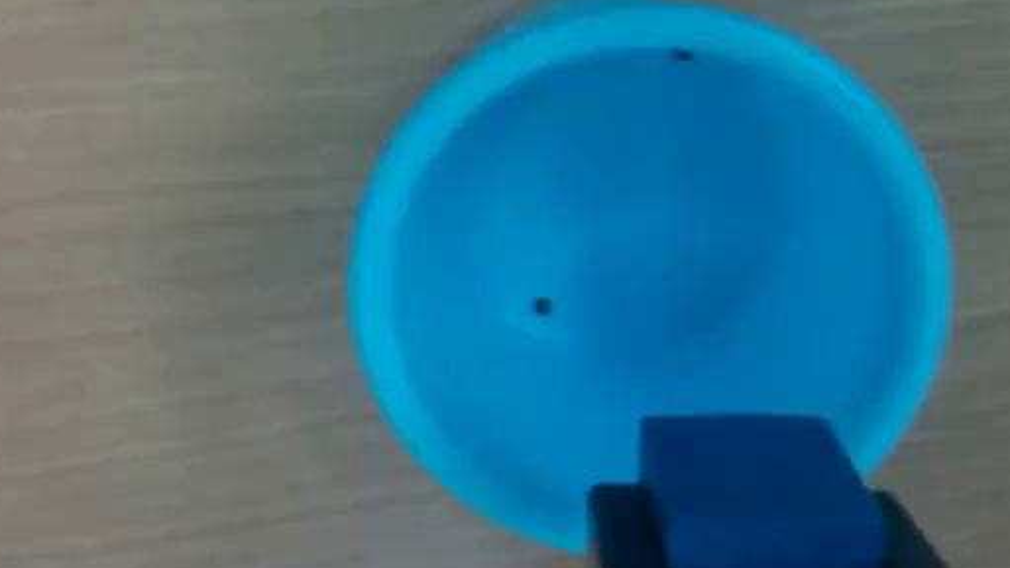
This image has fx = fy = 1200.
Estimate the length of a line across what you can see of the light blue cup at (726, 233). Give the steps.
Actual span ≈ 9.9 cm
Endpoints: (356, 334), (929, 178)
Apparent span = √((929 − 356)² + (334 − 178)²) = 594 px
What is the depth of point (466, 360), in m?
0.246
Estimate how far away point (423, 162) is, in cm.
19.4
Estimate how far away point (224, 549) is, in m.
0.299
